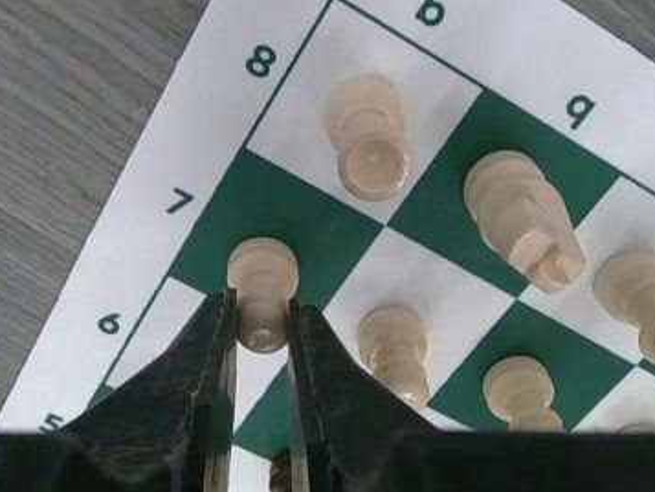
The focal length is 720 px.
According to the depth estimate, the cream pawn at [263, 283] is 6.0 inches from the camera.
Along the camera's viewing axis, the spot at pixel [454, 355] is 7.1 inches out.
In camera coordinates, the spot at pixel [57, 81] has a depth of 5.8 inches.
